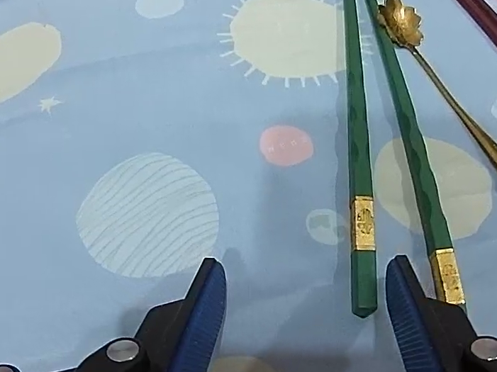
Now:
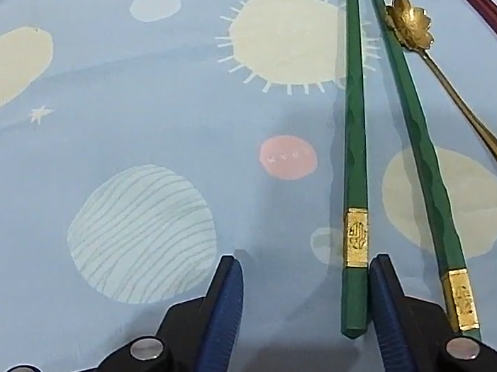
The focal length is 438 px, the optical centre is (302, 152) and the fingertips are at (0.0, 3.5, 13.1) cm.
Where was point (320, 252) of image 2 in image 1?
[315, 232]
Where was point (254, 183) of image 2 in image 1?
[254, 170]
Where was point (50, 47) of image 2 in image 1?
[58, 42]
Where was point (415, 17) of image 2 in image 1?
[405, 15]
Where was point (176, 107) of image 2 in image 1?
[180, 99]
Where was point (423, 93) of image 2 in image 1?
[413, 87]
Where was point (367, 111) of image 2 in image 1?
[367, 106]
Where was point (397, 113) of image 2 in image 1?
[388, 105]
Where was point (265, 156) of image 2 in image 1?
[264, 145]
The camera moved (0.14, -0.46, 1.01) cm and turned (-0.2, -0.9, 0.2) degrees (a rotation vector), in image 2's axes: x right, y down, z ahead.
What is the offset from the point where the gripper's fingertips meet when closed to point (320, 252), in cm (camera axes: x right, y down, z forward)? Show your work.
Match in image 1: (315, 232)
Lens distortion: small
Without the rotation = (315, 232) rotated by (0.2, 0.9, -0.2) degrees = (322, 230)
Parallax in y = 230 − 252 = -22 px
Pixels from centre = 230 − 152 = 78 px
Depth = (focal length × move down − pixels from centre × move ahead) / parallax = (438 × (-0.46) − 78 × 1.01) / (-22) = (-201.48 − 78.78) / (-22) = -280.26 / (-22) = 12.7 cm
Right of the camera = (x − centre x) × depth / focal length = (320 − 302) × 12.7 / 438 = 0.5 cm
Down from the camera = (y − centre y) × depth / focal length = (252 − 152) × 12.7 / 438 = 2.9 cm
Offset = (right, down, depth) − fingertips = (0.5, 2.9, 12.7) − (0.0, 3.5, 13.1) = (0.5, -0.6, -0.4) cm
Is that point where the fingertips would close? yes
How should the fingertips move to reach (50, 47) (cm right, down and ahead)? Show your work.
Match in image 1: (58, 42)
Lens distortion: too large to triangulate
Estimated depth ≈ 17.3 cm
Right of the camera ≈ -11.6 cm
Down from the camera ≈ -4.9 cm
Offset = (right, down, depth) − fingertips = (-11.6, -4.9, 17.3) − (0.0, 3.5, 13.1) = (-11.6, -8.4, 4.2) cm
Is that point where the fingertips would close? no
